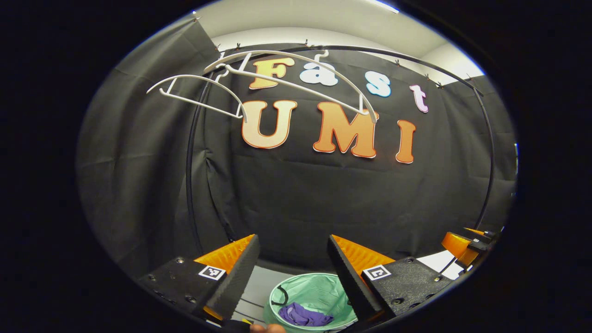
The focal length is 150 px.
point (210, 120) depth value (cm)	75.1
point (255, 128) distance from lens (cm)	76.4
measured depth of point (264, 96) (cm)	74.3
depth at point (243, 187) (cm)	80.3
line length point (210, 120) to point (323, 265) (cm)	127.7
